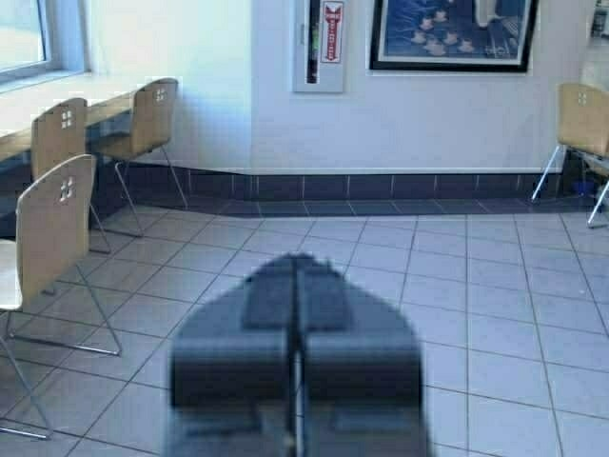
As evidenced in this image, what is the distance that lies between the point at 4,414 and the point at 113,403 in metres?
0.320

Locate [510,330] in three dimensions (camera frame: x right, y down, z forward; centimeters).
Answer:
(75.9, 31.7, 234.9)

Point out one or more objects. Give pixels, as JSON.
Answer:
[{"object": "tabletop", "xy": [57, 101]}]

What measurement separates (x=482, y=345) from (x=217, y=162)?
5.865 feet

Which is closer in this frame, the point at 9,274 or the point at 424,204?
the point at 9,274

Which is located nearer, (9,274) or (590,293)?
(9,274)

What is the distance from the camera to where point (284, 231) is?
10.202 feet

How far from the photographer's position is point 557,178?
3.587 m

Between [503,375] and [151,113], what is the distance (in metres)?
1.918

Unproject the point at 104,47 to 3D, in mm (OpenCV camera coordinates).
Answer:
(-1055, -1038, 3307)

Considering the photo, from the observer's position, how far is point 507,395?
2.011 metres

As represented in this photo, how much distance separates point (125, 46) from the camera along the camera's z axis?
3.281 metres

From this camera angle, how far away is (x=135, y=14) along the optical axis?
3207 millimetres

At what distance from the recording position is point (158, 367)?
2118 millimetres

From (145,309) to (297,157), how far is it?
130.7 cm

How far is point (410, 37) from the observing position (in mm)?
3193

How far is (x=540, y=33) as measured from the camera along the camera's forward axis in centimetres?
324.8

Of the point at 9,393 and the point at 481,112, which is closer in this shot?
the point at 9,393
